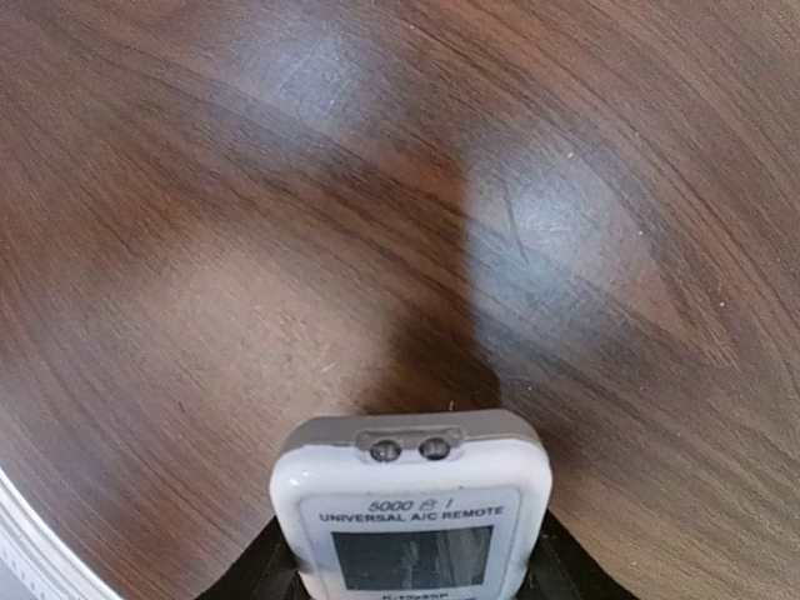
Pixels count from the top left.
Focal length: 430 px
- Point to a remote, then give the depth in mm. If something is missing from the image, reply "skip".
- [411, 511], 66 millimetres
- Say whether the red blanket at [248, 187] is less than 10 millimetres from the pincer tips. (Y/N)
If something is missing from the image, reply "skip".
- skip
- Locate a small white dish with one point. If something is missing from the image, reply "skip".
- skip
